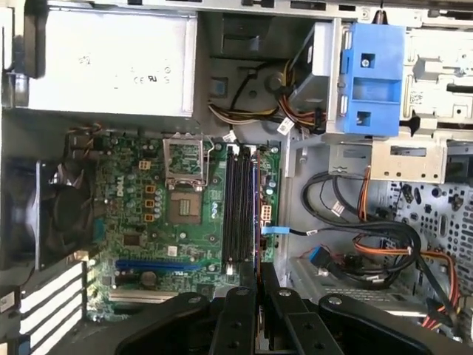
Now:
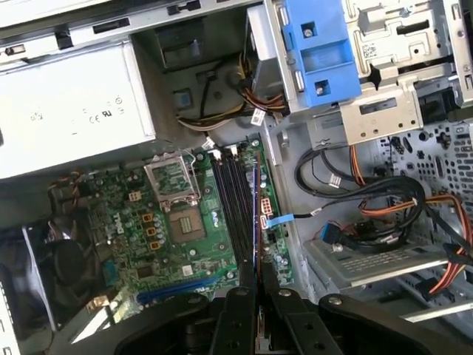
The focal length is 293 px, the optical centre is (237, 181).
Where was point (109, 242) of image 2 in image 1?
[105, 201]
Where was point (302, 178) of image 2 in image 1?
[308, 197]
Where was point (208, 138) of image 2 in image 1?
[231, 132]
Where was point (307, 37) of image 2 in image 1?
[364, 66]
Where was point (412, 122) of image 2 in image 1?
[435, 176]
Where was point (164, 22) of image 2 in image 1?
[235, 10]
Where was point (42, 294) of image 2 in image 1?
[36, 231]
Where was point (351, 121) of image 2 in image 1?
[379, 157]
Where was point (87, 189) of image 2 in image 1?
[100, 144]
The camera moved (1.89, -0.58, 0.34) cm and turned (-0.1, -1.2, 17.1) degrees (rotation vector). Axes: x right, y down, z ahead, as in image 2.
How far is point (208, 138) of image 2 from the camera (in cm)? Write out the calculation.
Match in image 1: (231, 132)
Lens distortion: small
Without the rotation = (231, 132) rotated by (0.1, 1.2, -17.1) degrees = (223, 135)
Parallax in x = 223 − 208 = 15 px
Pixels from centre = 223 − 237 = -14 px
Depth = (focal length × move right − pixels from centre × move ahead) ÷ parallax = (293 × 1.89 − (-14) × 0.34) ÷ 15 = (553.77 − (-4.76)) ÷ 15 = 558.53 ÷ 15 = 37.2 cm
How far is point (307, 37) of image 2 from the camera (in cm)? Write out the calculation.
Match in image 1: (364, 66)
Lens distortion: small
Without the rotation = (364, 66) rotated by (0.1, 1.2, -17.1) degrees = (331, 31)
Parallax in x = 331 − 307 = 24 px
Pixels from centre = 331 − 237 = 94 px
Depth = (focal length × move right − pixels from centre × move ahead) ÷ parallax = (293 × 1.89 − 94 × 0.34) ÷ 24 = (553.77 − 31.96) ÷ 24 = 521.81 ÷ 24 = 21.7 cm
